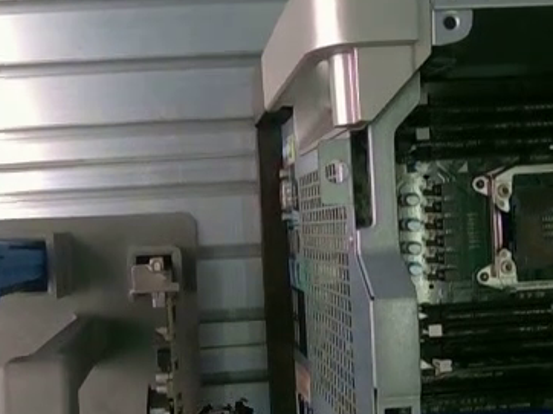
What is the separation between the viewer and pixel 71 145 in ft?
1.160

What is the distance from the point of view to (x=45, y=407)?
0.690 feet

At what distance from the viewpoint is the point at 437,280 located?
0.365m

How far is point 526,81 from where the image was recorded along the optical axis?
0.377 meters

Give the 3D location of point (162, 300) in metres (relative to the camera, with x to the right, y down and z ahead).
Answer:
(-0.054, 0.044, 0.279)

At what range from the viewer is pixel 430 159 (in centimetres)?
36.6

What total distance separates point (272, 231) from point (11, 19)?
0.201 metres

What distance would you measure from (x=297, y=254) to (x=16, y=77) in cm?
19.8

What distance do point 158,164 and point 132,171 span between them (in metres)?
0.016

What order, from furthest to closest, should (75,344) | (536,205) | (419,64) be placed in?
(536,205) → (75,344) → (419,64)

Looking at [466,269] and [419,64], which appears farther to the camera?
[466,269]

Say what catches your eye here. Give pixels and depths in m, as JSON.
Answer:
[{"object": "gpu", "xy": [165, 393], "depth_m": 0.291}]

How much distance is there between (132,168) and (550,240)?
25.2cm

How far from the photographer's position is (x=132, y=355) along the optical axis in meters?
0.348

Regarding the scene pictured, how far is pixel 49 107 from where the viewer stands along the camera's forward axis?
0.353 meters

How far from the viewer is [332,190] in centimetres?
22.3

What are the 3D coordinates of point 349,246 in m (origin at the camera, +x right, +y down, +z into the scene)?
(0.027, 0.015, 0.232)

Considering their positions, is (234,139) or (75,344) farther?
(234,139)
